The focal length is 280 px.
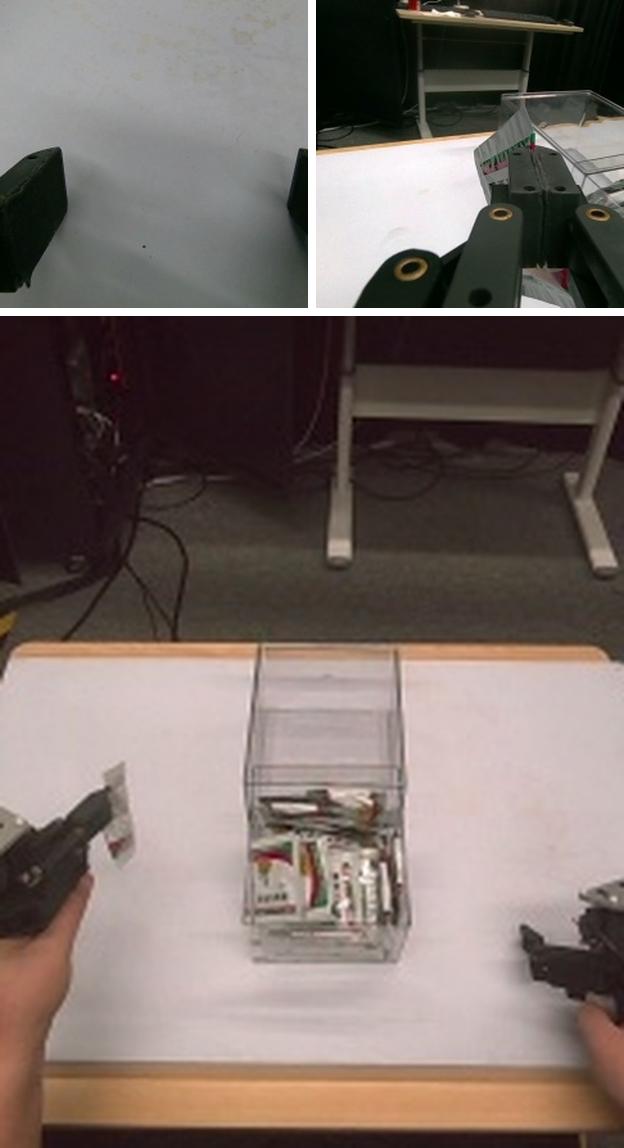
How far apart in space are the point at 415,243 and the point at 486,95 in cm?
204.3

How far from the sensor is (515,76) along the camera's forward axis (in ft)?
6.63

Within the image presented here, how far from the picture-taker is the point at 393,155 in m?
0.44

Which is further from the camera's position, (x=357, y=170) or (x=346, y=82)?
(x=346, y=82)

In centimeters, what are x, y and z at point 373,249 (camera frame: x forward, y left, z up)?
(29.1, 9.5, -9.6)

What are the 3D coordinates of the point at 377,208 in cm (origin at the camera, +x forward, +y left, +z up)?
(34.1, 10.7, -6.4)

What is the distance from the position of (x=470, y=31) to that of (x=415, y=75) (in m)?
0.46

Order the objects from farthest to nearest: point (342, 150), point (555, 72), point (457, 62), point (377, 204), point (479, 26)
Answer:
1. point (555, 72)
2. point (457, 62)
3. point (479, 26)
4. point (342, 150)
5. point (377, 204)

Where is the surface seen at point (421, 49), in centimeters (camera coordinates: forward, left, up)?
(166.6, 27.4, 60.9)

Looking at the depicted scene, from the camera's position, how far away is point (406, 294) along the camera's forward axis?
51 mm

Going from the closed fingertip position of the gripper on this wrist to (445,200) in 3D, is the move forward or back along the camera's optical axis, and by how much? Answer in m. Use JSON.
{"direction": "forward", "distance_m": 0.244}

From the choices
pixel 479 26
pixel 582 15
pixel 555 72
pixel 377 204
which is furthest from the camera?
pixel 555 72

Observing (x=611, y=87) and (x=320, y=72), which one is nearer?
(x=611, y=87)

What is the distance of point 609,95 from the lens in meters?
1.48

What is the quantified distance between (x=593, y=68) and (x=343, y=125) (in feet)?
6.57

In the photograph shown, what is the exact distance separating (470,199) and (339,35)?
4.916ft

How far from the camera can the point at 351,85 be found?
5.476 feet

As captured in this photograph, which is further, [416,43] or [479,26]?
[416,43]

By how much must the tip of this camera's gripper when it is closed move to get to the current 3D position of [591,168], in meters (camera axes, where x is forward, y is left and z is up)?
(0.120, -0.082, -0.005)

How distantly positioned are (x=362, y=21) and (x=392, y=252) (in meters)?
1.43

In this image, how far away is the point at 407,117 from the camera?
1984mm

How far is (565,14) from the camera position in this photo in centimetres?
209.9

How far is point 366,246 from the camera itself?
29.4 centimetres

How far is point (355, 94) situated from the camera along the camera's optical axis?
1.70m

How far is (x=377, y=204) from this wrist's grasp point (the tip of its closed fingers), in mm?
276

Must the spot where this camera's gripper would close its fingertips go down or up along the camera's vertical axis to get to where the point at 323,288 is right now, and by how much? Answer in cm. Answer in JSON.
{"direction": "down", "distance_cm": 10.8}

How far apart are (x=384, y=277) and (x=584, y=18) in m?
2.50
